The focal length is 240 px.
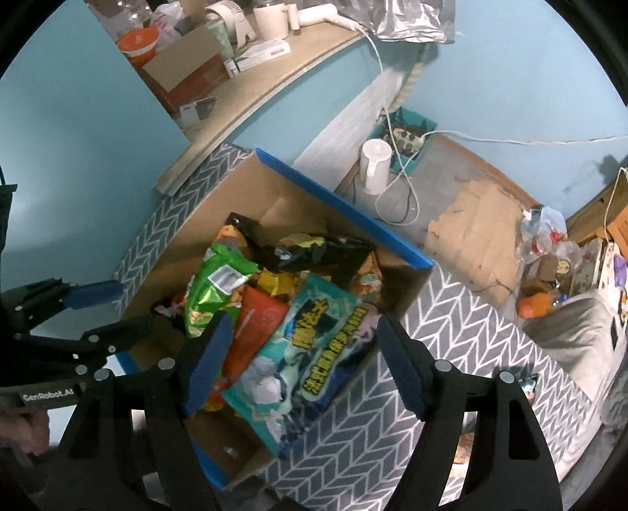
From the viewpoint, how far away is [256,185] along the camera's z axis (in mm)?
296

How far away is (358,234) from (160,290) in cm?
24.3

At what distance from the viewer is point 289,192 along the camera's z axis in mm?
297

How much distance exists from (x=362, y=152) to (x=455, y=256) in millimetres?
617

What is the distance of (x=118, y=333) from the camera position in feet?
0.359

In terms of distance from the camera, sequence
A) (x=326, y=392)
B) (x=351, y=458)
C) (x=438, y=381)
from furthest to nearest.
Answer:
(x=351, y=458) → (x=326, y=392) → (x=438, y=381)

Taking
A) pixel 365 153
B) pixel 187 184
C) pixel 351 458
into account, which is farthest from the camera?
pixel 365 153

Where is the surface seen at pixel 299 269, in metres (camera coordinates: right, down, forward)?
(-0.004, 0.013, 0.221)

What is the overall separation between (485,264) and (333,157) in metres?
0.854

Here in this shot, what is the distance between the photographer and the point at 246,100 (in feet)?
1.328

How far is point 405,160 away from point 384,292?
0.955 m

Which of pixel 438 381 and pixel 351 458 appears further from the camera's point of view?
pixel 351 458

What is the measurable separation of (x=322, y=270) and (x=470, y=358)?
0.763 feet

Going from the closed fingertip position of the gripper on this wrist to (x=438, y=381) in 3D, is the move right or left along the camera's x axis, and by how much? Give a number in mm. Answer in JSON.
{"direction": "right", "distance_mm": 45}

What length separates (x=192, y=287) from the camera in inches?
8.92

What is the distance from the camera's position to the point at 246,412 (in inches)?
7.33

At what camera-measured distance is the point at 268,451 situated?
0.603 ft

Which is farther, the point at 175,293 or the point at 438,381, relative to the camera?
the point at 175,293

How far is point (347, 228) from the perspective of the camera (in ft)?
0.842

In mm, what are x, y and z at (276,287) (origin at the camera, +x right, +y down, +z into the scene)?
(-31, 37, 269)

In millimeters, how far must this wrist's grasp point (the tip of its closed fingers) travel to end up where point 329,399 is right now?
90

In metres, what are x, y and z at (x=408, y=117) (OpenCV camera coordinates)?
(0.573, -0.751, 1.086)

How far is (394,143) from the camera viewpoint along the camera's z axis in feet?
3.211

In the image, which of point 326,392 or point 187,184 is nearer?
point 326,392

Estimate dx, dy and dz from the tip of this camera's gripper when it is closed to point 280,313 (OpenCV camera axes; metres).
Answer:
(-0.025, 0.023, 0.112)

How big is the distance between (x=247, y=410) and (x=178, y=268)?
0.181 metres

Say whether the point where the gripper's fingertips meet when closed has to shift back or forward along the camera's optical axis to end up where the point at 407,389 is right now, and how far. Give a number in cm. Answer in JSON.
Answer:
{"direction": "back", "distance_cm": 5.5}
